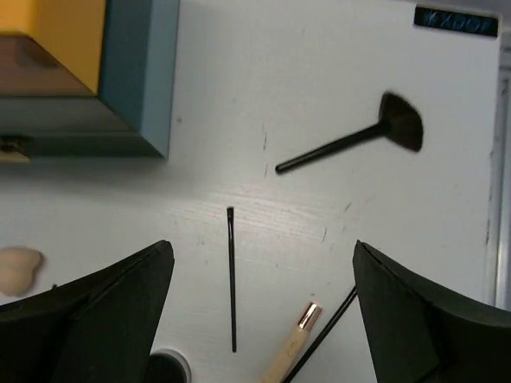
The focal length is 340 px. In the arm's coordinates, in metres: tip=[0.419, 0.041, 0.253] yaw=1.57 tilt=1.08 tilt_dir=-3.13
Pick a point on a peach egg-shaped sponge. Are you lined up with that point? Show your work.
Peach egg-shaped sponge: pixel (20, 263)
Where the gripper would land, going straight down: (276, 267)
Error right in the picture ≈ -0.282 m
Error up in the picture ≈ 0.001 m
Picture right, in the arm's axes = (cos(yaw), sin(yaw)) = (cos(1.57), sin(1.57)) = (0.001, 1.000)
Picture up, in the arm's axes = (-sin(yaw), cos(yaw)) = (-1.000, 0.001)
Move = error right × picture right + error up × picture up = -0.282 × (0.001, 1.000) + 0.001 × (-1.000, 0.001) = (-0.001, -0.282) m
Goal = tip + move = (0.419, 0.041) + (-0.001, -0.282) = (0.418, -0.241) m
Distance to move = √((-0.001)² + (-0.282)²) = 0.282 m
Lined up (within 0.02 m)? 0.282 ≥ 0.02, so no
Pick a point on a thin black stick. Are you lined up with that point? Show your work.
Thin black stick: pixel (314, 345)
Where the gripper would land, going straight down: (276, 267)
Error right in the picture ≈ 0.042 m
Error up in the picture ≈ -0.085 m
Picture right, in the arm's axes = (cos(yaw), sin(yaw)) = (cos(1.57), sin(1.57)) = (0.001, 1.000)
Picture up, in the arm's axes = (-sin(yaw), cos(yaw)) = (-1.000, 0.001)
Move = error right × picture right + error up × picture up = 0.042 × (0.001, 1.000) + (-0.085) × (-1.000, 0.001) = (0.085, 0.042) m
Goal = tip + move = (0.419, 0.041) + (0.085, 0.042) = (0.504, 0.083) m
Distance to move = √(0.085² + 0.042²) = 0.095 m
Lined up (within 0.02 m)? 0.095 ≥ 0.02, so no
